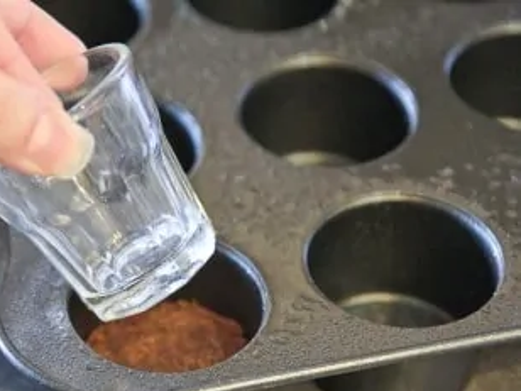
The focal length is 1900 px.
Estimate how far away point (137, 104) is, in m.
0.41
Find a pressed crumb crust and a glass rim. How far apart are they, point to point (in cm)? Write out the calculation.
Pressed crumb crust: pixel (170, 339), depth: about 46.1 cm
Glass rim: pixel (71, 110), depth: about 39.5 cm
Difference across the image: about 5.5 cm
Depth difference = 46.1 - 39.5 = 6.6 cm
Straight-line distance = sqrt(difference across the image^2 + depth difference^2) = sqrt(5.5^2 + 6.6^2) = 8.6 cm
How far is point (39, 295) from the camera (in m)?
0.45
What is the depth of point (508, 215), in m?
0.46
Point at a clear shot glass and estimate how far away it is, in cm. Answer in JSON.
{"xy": [107, 200], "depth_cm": 42.0}
